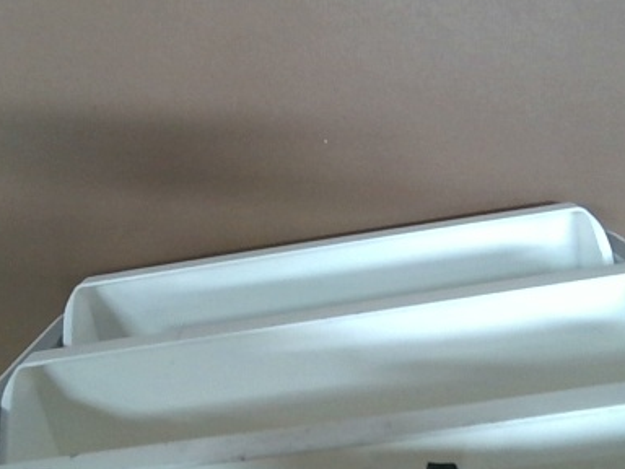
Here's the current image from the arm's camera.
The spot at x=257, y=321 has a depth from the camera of 254 mm.
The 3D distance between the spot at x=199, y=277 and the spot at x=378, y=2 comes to 156 mm.
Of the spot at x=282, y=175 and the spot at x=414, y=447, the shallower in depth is the spot at x=414, y=447.
